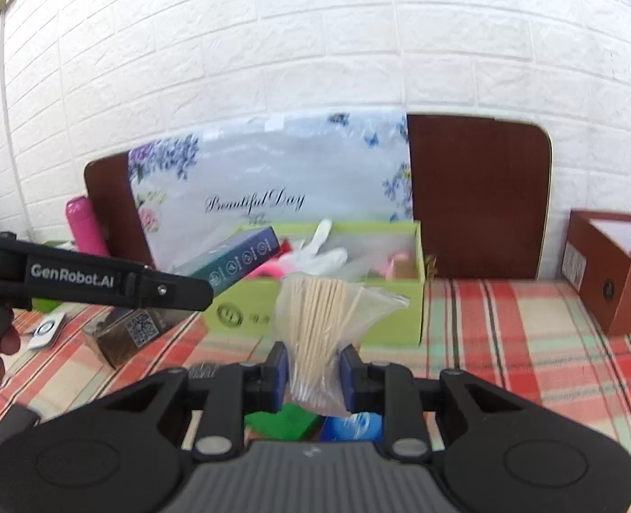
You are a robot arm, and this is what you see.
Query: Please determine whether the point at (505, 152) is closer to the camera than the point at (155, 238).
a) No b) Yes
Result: b)
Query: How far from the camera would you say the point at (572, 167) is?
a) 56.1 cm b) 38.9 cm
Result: b)
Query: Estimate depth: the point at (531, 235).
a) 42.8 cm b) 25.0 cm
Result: a)
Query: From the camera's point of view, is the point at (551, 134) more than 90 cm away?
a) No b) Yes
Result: a)
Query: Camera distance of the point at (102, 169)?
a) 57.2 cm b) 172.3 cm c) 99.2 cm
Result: a)
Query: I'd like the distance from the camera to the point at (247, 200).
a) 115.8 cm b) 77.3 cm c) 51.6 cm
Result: c)
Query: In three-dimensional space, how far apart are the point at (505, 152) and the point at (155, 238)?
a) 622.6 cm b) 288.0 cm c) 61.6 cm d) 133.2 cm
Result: c)
